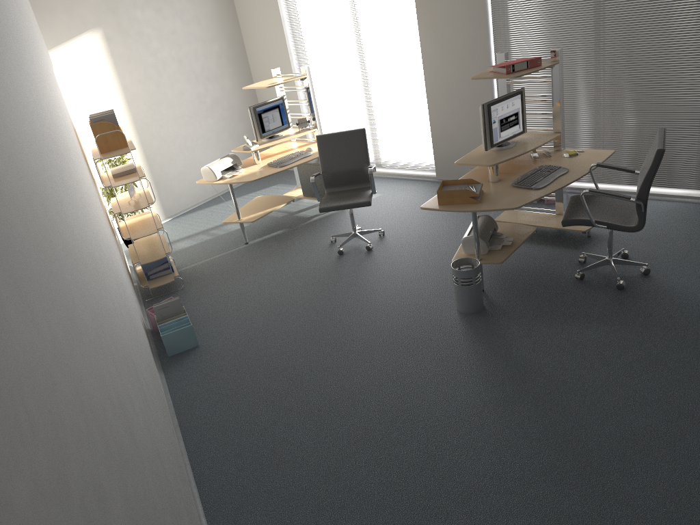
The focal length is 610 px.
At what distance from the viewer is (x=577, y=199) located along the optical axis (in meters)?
4.66

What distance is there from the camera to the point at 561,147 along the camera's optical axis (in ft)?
16.9

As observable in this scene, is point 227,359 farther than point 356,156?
No

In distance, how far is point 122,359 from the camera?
217 cm

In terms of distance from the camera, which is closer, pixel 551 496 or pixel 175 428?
pixel 551 496

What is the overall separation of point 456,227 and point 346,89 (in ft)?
8.71

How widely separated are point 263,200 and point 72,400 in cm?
585

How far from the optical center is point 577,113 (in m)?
5.86

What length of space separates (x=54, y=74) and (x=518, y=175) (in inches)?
155

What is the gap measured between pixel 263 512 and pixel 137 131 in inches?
211

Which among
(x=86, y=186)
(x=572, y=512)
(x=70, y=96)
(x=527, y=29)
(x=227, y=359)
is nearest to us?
(x=572, y=512)

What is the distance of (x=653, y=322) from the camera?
13.2 ft

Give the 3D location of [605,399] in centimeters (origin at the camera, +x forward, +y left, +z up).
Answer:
(345, -145, -78)

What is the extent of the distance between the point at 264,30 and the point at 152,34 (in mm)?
1446

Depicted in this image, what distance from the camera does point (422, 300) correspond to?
4.79 metres

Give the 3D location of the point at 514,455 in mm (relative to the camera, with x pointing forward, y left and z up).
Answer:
(3198, -867, -1019)

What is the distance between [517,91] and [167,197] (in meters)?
4.59

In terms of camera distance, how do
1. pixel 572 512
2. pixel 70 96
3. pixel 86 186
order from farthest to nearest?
pixel 70 96 → pixel 86 186 → pixel 572 512

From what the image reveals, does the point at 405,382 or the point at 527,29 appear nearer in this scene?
the point at 405,382

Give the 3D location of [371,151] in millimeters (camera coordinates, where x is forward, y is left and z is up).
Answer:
(7715, -274, 1414)

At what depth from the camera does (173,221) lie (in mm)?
7611

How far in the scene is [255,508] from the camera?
3.19 m

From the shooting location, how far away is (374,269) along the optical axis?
17.8 ft
